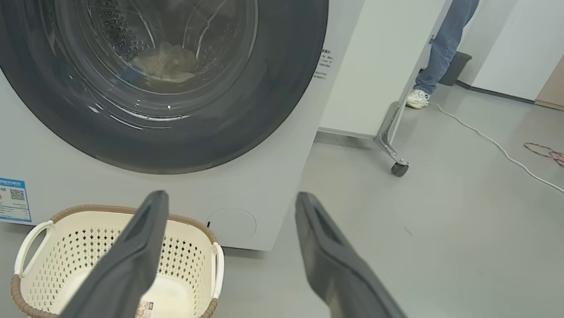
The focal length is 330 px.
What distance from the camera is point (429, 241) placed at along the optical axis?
1043 millimetres

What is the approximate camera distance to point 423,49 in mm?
1332

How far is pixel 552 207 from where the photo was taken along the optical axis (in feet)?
4.981

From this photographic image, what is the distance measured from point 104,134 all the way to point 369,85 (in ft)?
3.554

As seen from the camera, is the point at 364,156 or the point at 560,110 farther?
the point at 560,110

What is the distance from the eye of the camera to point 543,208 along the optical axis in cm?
148.0

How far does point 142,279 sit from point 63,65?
0.526 metres

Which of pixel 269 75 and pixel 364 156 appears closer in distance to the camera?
pixel 269 75

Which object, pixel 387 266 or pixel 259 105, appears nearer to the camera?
pixel 259 105

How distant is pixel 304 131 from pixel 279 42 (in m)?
0.174

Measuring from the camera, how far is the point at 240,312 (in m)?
0.636

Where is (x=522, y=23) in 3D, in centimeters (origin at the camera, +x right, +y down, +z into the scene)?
(229.2, -130.3, 344.8)

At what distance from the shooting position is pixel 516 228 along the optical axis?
4.153 feet

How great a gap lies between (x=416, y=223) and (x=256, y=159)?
2.301ft

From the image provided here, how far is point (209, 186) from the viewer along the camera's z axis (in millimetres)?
636

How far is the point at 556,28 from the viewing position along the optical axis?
3.565 metres

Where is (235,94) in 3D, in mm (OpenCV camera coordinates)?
(-76, -105, 540)
